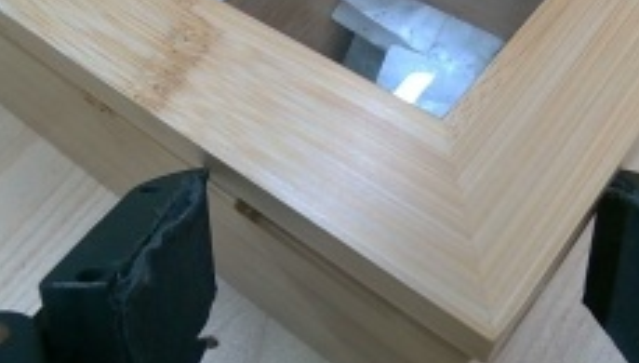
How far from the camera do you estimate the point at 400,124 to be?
3.53 inches

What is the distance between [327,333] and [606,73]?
0.254ft

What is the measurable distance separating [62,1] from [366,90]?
0.053 meters

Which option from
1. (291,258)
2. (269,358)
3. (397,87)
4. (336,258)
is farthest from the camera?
(269,358)

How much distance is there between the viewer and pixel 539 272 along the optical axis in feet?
0.247

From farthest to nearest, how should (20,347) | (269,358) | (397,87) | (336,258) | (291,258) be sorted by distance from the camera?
1. (269,358)
2. (397,87)
3. (291,258)
4. (336,258)
5. (20,347)

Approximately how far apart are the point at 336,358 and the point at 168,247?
3.33 inches

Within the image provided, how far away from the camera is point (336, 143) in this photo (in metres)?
0.089

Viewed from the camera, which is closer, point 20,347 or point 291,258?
point 20,347

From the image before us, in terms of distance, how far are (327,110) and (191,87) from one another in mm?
20

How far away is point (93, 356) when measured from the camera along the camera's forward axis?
0.070m

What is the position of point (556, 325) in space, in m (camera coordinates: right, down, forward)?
(0.065, 0.039, 0.160)

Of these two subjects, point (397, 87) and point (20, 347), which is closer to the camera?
point (20, 347)

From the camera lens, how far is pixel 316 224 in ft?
0.271

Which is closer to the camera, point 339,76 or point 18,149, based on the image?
point 339,76

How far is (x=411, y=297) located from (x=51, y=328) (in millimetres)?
43

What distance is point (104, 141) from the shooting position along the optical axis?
0.136 meters

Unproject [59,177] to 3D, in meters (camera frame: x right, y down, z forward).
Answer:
(-0.084, -0.001, 0.204)

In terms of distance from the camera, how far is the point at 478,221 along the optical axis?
0.262 feet

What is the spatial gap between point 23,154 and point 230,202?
0.138 m

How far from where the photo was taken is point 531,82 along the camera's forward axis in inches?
3.57

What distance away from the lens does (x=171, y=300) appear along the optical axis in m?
0.080

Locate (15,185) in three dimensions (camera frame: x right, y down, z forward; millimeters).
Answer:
(-98, 2, 204)
